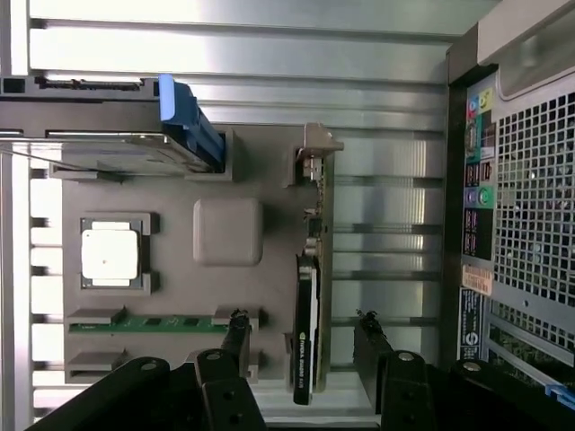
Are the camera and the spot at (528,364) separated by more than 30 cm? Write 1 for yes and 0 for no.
0
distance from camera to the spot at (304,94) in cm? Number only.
29
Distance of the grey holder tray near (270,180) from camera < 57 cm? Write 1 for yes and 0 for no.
1
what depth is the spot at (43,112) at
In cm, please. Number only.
13
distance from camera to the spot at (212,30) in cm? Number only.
29
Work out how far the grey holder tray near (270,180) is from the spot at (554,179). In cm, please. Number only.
19
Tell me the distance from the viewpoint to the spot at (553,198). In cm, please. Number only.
19
